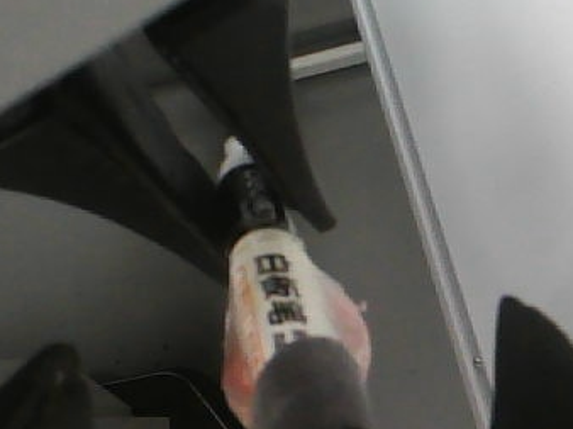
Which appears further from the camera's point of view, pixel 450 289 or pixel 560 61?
pixel 450 289

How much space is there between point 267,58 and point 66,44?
73 mm

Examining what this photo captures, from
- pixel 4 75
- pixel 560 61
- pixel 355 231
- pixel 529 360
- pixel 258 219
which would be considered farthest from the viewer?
pixel 355 231

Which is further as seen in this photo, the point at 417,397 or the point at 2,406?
the point at 417,397

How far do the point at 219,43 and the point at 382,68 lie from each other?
0.363m

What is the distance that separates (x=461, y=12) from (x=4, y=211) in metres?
1.063

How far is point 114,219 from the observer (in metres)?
0.168

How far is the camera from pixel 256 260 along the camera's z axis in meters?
0.158

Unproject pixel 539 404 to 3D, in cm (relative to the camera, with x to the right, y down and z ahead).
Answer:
(2.9, 2.2, 9.8)

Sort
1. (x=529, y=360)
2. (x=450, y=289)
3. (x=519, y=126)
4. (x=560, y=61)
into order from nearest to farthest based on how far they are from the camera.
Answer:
(x=529, y=360) → (x=560, y=61) → (x=519, y=126) → (x=450, y=289)

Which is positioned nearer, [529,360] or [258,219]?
[529,360]

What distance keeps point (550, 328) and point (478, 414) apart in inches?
12.69

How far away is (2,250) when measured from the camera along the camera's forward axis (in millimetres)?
1306

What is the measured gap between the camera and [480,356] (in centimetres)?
41.9

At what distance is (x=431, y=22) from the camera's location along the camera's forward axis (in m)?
0.448

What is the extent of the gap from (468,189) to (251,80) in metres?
0.289

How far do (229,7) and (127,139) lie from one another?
0.033 meters

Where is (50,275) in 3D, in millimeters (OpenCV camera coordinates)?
(-360, 92, 1277)

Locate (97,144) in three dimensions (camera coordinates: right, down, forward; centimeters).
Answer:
(-3.4, -1.2, 14.8)

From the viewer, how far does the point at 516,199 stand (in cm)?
39.0

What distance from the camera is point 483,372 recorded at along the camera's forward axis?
1.369 ft

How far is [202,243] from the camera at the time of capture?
179 mm

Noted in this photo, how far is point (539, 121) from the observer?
0.375m
